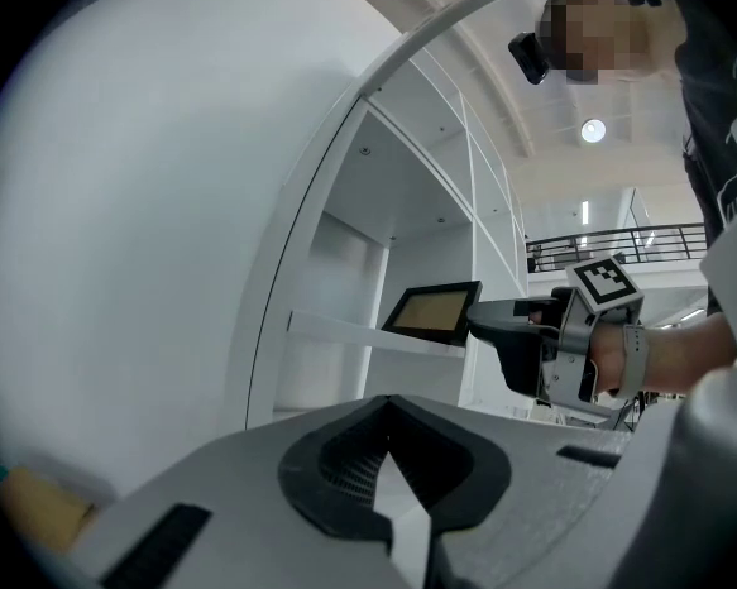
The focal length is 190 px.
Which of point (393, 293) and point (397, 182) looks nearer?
point (397, 182)

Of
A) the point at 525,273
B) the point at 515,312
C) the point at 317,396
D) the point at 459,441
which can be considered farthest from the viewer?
the point at 525,273

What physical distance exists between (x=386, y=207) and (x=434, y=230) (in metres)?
0.11

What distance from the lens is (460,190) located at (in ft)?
1.18

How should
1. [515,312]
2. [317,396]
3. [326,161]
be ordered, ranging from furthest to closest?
[317,396] → [515,312] → [326,161]

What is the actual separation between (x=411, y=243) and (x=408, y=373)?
286 mm

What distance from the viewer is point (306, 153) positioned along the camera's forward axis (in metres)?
0.13

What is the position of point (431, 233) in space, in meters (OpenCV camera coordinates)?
(0.133, -0.132, 0.385)

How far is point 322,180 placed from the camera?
13.6 centimetres

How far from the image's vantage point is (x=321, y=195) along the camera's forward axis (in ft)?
0.44

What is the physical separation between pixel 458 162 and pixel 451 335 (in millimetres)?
422

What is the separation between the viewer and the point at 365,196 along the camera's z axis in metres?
0.32

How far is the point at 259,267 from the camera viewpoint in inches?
4.25

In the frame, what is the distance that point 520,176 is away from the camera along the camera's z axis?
298.8cm

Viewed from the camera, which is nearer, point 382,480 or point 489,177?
point 382,480

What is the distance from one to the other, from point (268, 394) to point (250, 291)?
2.51 inches

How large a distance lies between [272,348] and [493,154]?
3.560 ft

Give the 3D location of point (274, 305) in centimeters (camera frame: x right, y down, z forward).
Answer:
(-5.7, 0.6, 11.1)

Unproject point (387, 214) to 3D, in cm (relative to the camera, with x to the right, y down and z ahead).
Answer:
(3.6, -15.7, 35.7)

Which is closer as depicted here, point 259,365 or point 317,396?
point 259,365

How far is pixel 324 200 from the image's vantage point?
13.6 cm

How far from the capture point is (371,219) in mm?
386

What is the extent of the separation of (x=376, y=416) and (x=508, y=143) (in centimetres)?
474.5
